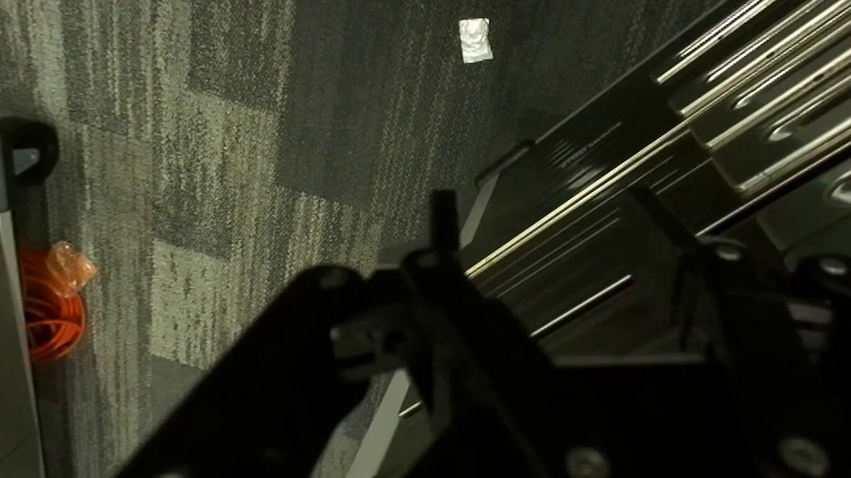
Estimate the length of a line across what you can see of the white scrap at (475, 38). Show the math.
Real span ≈ 6.5 cm
Endpoints: (473, 18), (478, 61)
Apparent span = √((478 - 473)² + (61 - 18)²) = 43 px
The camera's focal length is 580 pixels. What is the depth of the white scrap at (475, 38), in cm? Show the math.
Depth = focal length × real span / apparent span = 580 × 6.5 / 43 = 87.7 cm
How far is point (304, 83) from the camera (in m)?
0.983
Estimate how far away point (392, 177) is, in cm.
100.2
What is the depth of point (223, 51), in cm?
99.9
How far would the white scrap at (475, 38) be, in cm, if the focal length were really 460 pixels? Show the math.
Depth = focal length × real span / apparent span = 460 × 6.5 / 43 = 69.5 cm
